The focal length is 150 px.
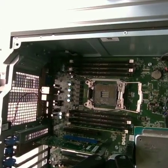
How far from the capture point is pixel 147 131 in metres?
0.141

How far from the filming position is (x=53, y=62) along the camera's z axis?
0.350 m

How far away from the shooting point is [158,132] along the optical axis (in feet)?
0.448

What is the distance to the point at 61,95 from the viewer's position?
344 millimetres

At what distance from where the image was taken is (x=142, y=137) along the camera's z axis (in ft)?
0.447

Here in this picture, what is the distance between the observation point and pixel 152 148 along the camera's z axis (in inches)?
5.11

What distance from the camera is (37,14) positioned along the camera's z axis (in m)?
0.369

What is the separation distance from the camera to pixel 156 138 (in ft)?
0.427
